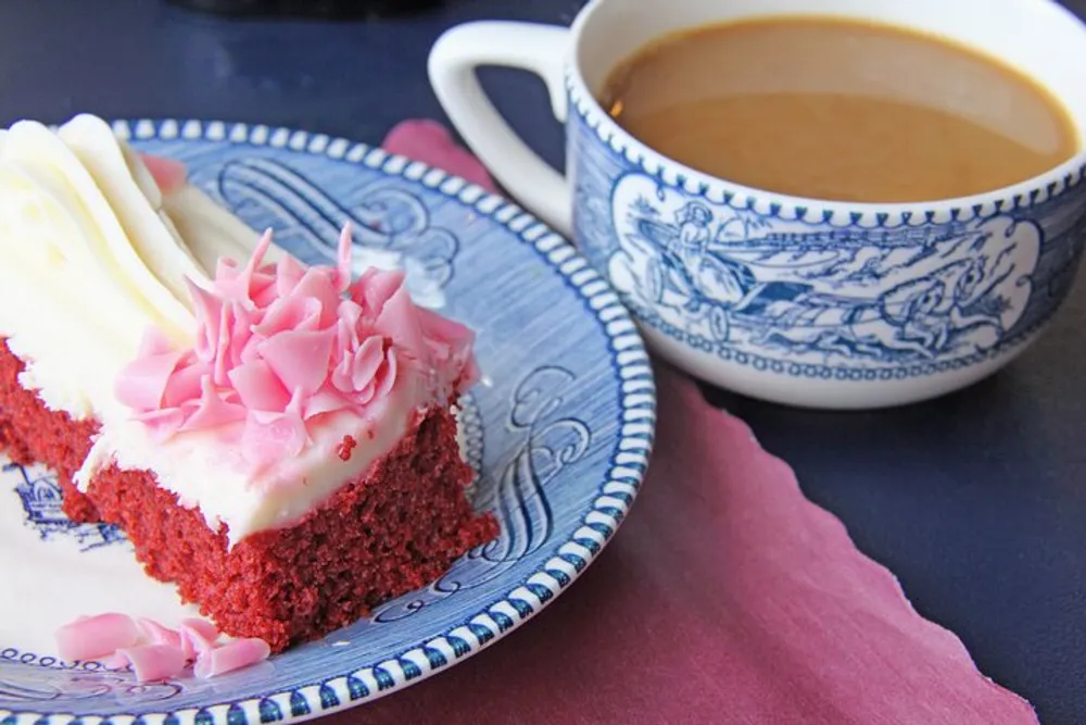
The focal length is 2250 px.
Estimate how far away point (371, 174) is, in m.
0.416
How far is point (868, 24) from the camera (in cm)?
40.8
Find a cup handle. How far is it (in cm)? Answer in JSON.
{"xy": [489, 121], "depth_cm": 41.5}
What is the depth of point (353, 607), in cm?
33.6
